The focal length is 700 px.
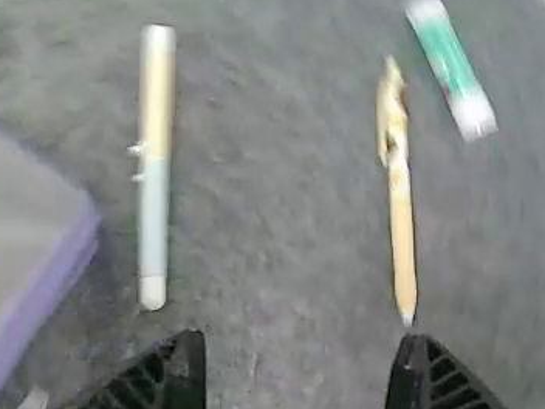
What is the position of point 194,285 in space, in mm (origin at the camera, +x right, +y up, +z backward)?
(-38, -39, -338)

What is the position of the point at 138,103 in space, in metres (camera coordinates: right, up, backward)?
(-0.069, 0.052, -0.361)

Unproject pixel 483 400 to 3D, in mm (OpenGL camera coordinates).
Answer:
(32, -30, -107)

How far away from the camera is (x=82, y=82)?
357mm

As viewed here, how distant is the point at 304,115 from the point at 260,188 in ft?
0.161

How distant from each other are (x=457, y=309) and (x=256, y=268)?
0.107 m

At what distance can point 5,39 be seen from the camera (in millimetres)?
355

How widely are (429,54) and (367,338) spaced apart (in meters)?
0.164

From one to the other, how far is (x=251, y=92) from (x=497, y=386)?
0.198 metres

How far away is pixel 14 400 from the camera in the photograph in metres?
0.308

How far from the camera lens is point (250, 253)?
1.146 ft

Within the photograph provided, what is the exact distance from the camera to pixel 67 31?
364mm

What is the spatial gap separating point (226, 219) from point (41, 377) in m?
0.115

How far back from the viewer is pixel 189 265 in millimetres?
341

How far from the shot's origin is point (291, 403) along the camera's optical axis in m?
0.332

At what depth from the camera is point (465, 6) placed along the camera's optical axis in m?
0.419

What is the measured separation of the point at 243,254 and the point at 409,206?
0.093m

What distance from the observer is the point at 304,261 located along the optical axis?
35.5 centimetres
